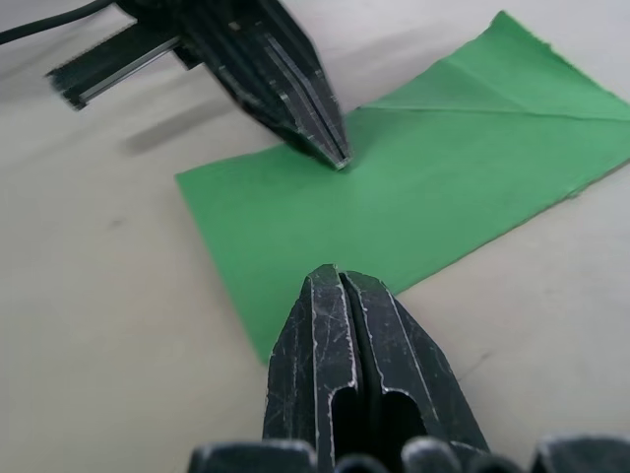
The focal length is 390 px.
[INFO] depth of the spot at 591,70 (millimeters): 148
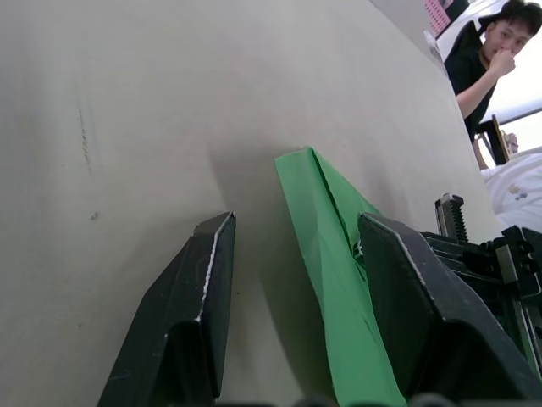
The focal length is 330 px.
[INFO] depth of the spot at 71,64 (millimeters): 89
